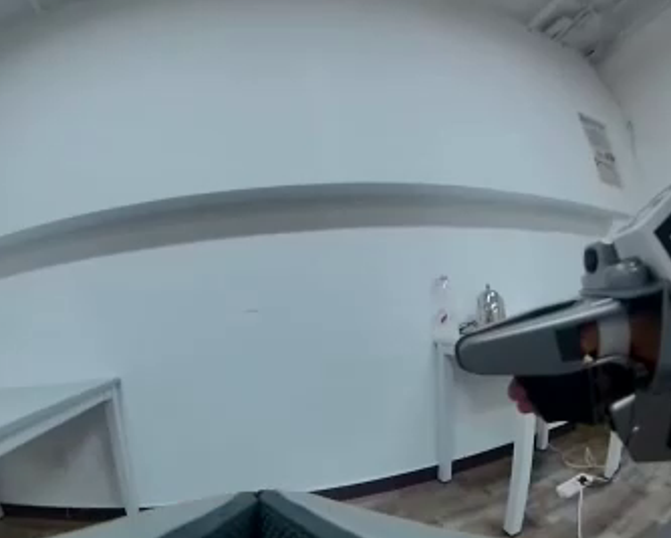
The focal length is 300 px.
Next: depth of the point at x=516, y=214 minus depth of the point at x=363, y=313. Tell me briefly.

Estimated 0.41 m.

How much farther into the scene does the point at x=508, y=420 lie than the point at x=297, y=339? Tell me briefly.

Just about 0.26 m.

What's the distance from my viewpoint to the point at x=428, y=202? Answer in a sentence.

The point at x=428, y=202 sits about 1.69 m away.

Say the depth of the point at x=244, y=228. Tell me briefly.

Looks like 1.38 m.

